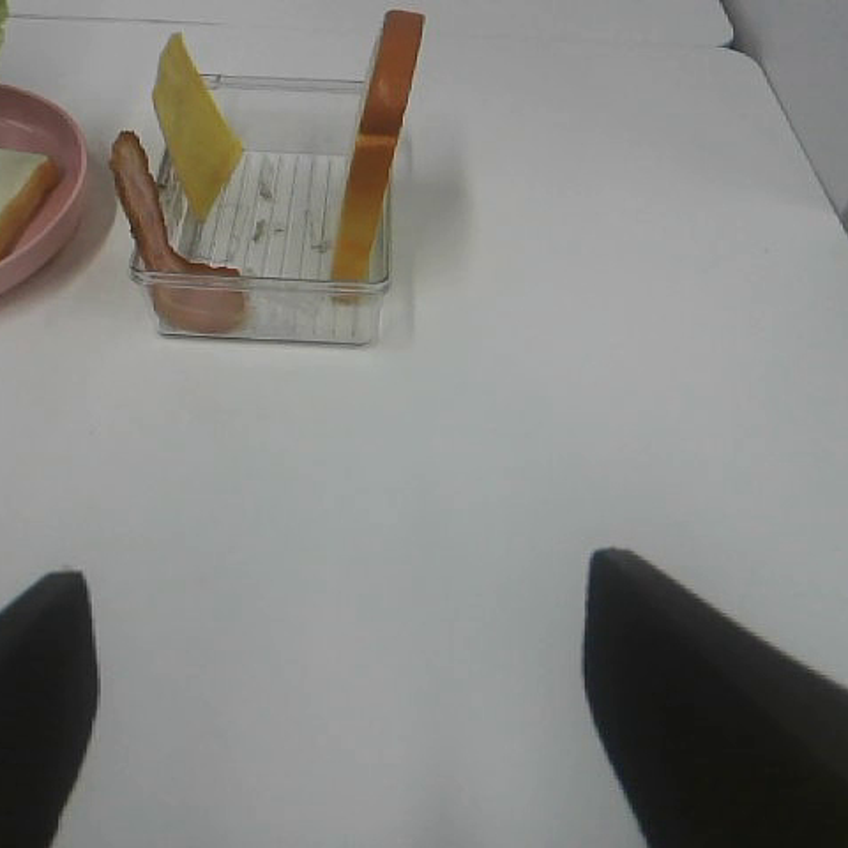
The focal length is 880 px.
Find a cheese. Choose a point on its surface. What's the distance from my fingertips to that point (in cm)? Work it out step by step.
Where the fingertips would meet: at (328, 621), depth ≈ 12.0 cm
Cheese: at (204, 145), depth ≈ 54.0 cm
Ahead = object depth - fingertip depth = 54.0 - 12.0 = 42.0 cm
Right of the fingertips ≈ -7.5 cm
Down from the fingertips ≈ -18.1 cm
Distance = √(ahead² + right² + down²) = √(42.0² + (-7.5)² + (-18.1)²) = 46.3 cm
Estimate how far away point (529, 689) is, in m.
0.355
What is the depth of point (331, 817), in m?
0.325
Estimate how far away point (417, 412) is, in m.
0.447
